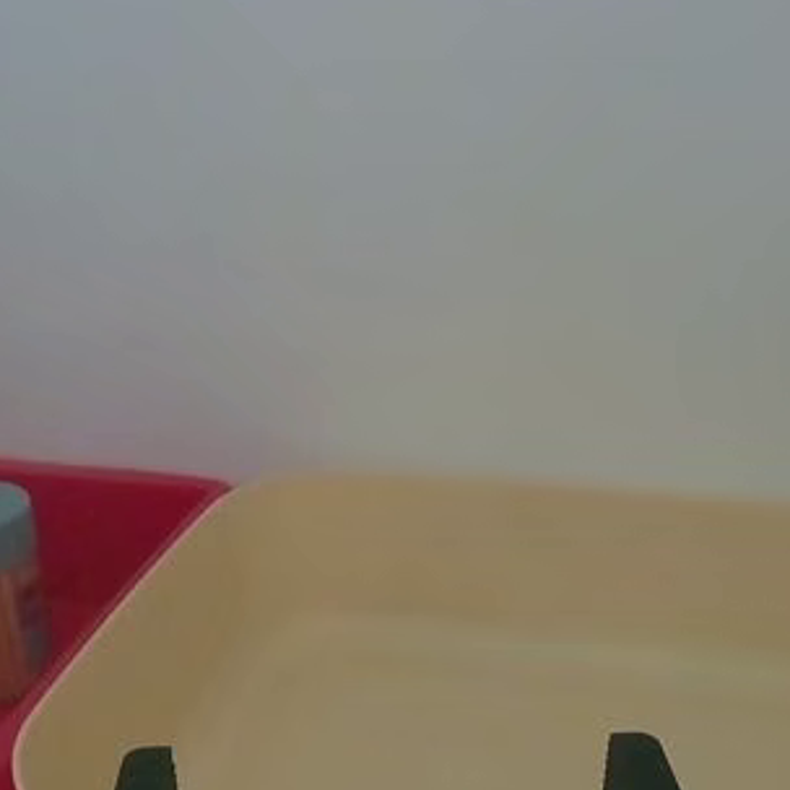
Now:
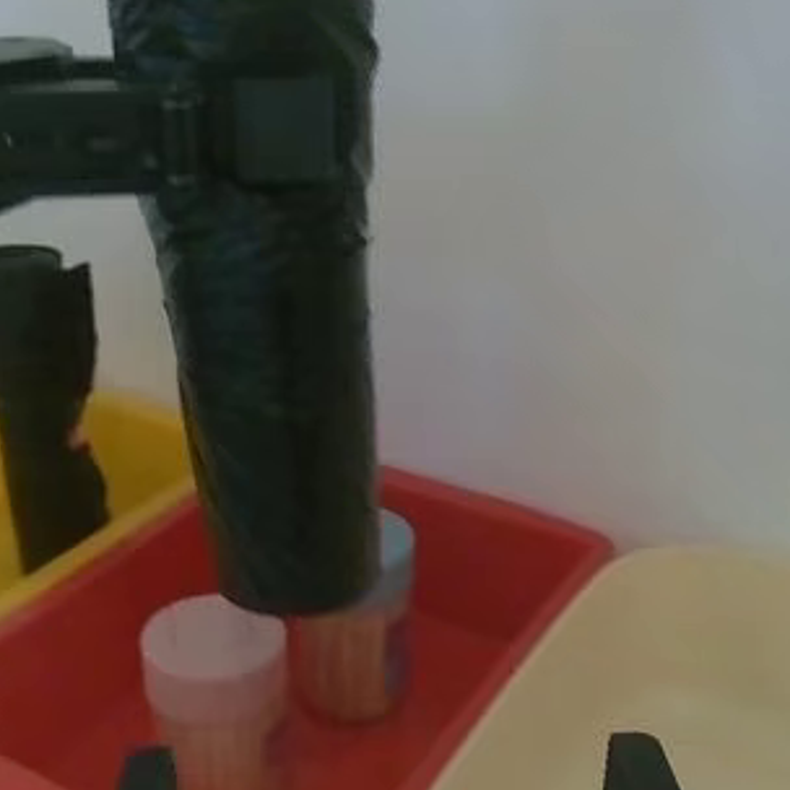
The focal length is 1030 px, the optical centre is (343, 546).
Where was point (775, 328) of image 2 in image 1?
[324, 264]
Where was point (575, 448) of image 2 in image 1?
[179, 407]
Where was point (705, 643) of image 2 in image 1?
[325, 564]
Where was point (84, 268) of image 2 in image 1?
out of view
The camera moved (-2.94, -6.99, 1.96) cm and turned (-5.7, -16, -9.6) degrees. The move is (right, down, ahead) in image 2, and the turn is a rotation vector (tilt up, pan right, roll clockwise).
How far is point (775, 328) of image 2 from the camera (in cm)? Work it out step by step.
Match in image 1: (324, 264)
Lens distortion: small
Without the rotation = (324, 264) rotated by (5.7, 16, 9.6) degrees = (682, 162)
Parallax in y = 162 - 328 = -166 px
Pixels from centre = 162 - 546 = -384 px
Depth = (focal length · move down - pixels from centre · move ahead) / parallax = (1030 · (-6.99) - (-384) · 1.96) / (-166) = (-7199.7 - (-752.64)) / (-166) = -6447.06 / (-166) = 38.8 cm
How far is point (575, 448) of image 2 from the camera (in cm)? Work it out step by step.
Match in image 1: (179, 407)
Lens distortion: small
Without the rotation = (179, 407) rotated by (5.7, 16, 9.6) degrees = (502, 299)
Parallax in y = 299 - 448 = -149 px
Pixels from centre = 299 - 546 = -247 px
Depth = (focal length · move down - pixels from centre · move ahead) / parallax = (1030 · (-6.99) - (-247) · 1.96) / (-149) = (-7199.7 - (-484.12)) / (-149) = -6715.58 / (-149) = 45.1 cm
